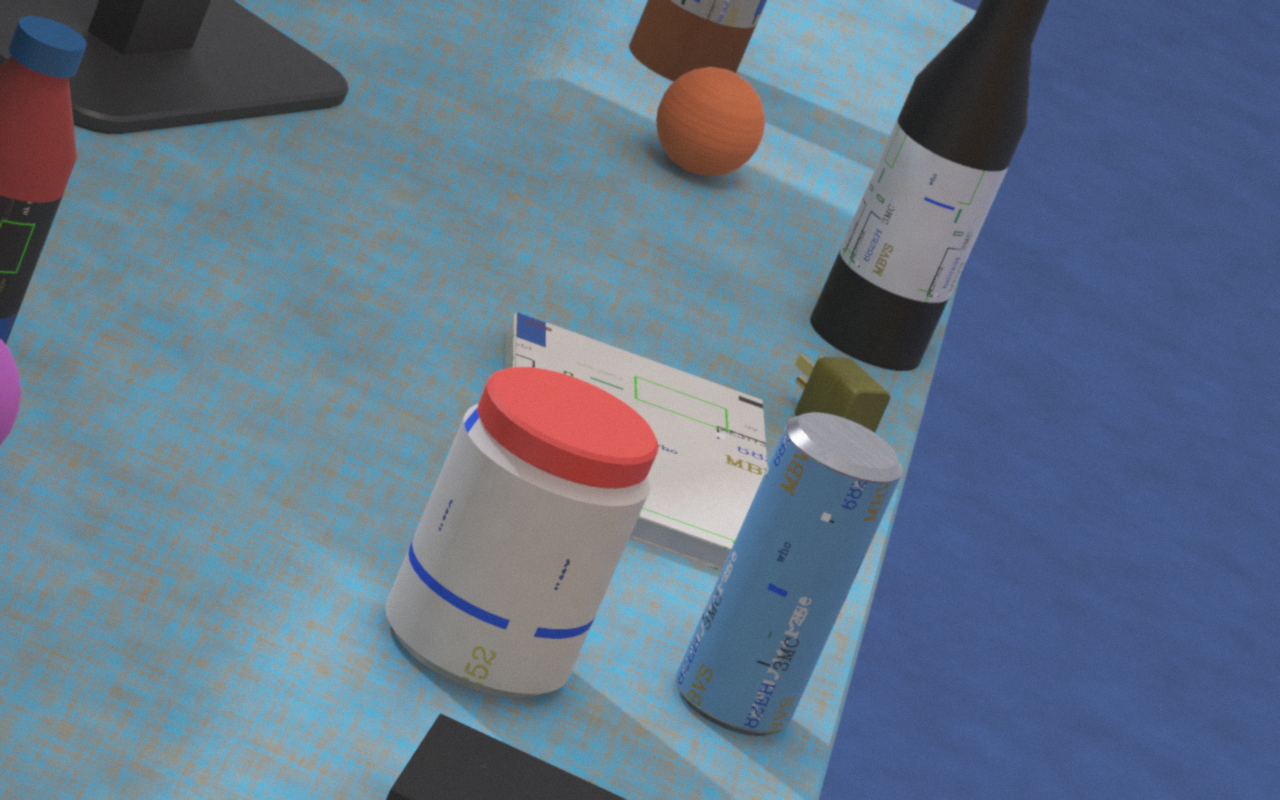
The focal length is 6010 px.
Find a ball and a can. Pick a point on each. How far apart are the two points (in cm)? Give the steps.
Ball: pixel (710, 121), depth: about 311.3 cm
Can: pixel (788, 574), depth: about 252.3 cm
Difference in the image plane: about 21.9 cm
Depth difference = 311.3 - 252.3 = 59.0 cm
Straight-line distance = sqrt(difference in the image plane^2 + depth difference^2) = sqrt(21.9^2 + 59.0^2) = 62.9 cm
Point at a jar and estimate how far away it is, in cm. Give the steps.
Location: (523, 533)
Opposite edges: (458, 683), (587, 382)
Size in the image = sqrt((587 - 458)^2 + (683 - 382)^2) = 327 px
Real size: about 13.8 cm
Distance = focal length * real size / size in the image = 6010 * 13.8 / 327 = 253.6 cm
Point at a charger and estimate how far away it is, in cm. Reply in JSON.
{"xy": [840, 391], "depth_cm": 287.2}
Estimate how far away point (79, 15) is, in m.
2.982
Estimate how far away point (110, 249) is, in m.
2.761
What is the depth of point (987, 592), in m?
5.016
